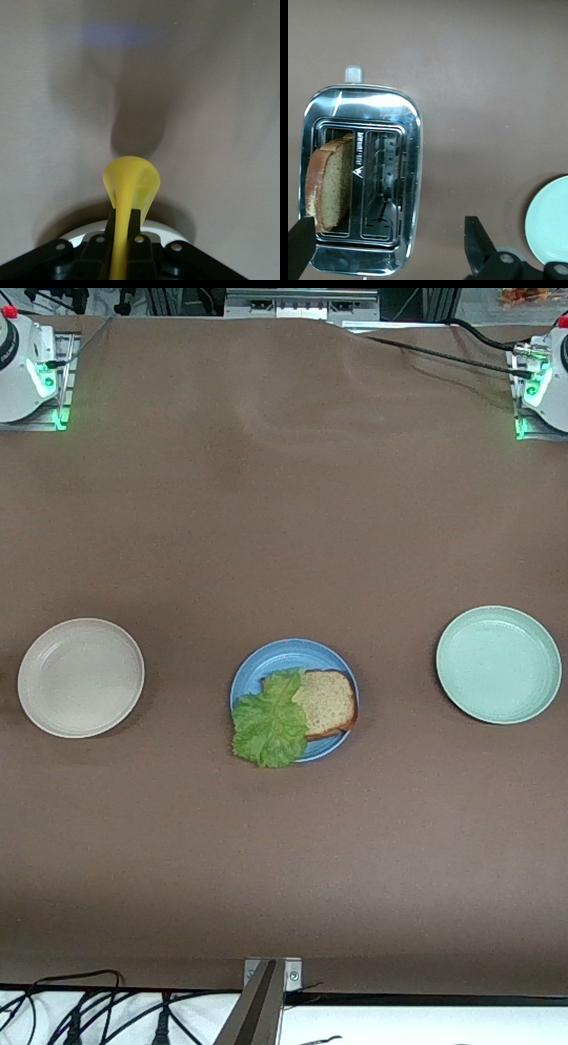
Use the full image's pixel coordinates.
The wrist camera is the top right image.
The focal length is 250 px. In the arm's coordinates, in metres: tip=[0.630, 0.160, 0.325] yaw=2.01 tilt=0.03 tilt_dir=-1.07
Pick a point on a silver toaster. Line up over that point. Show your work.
Silver toaster: pixel (363, 162)
Going straight down, the gripper lands at: (402, 164)
Offset right in the image ≈ -0.050 m
Offset up in the image ≈ 0.002 m
Image right, in the arm's axes = (cos(yaw), sin(yaw)) = (cos(2.01), sin(2.01)) = (-0.425, 0.905)
Image up, in the arm's axes = (-sin(yaw), cos(yaw)) = (-0.905, -0.425)
Move = offset right · image right + offset up · image up = -0.050 · (-0.425, 0.905) + 0.002 · (-0.905, -0.425) = (0.019, -0.046) m
Goal = tip + move = (0.630, 0.160) + (0.019, -0.046) = (0.649, 0.114) m
Length of the move = √(0.019² + (-0.046)²) = 0.050 m
Lined up before the move (within 0.02 m)? 0.050 ≥ 0.02, so no
